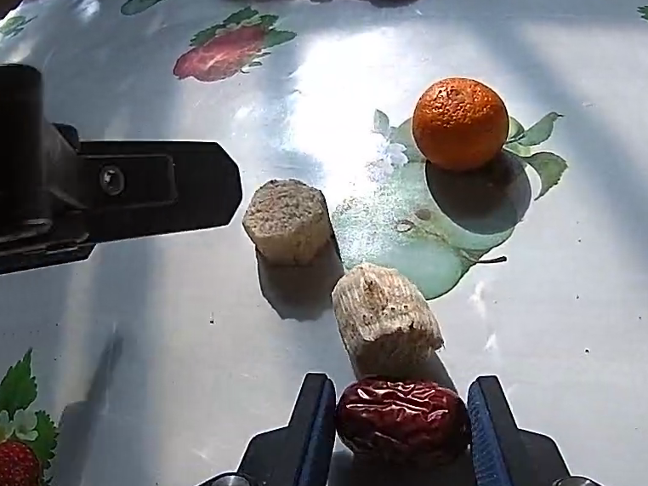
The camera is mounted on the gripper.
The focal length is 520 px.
Question: Suppose a depth-based mist overlay is applied to the picture. Which of the wrinkled red date or the orange mandarin at 460,123 would be hidden less by the mist?
Answer: the wrinkled red date

Question: Which statement about distance from the camera is true: the wrinkled red date is nearer or the orange mandarin at 460,123 is nearer?
Answer: the wrinkled red date is nearer

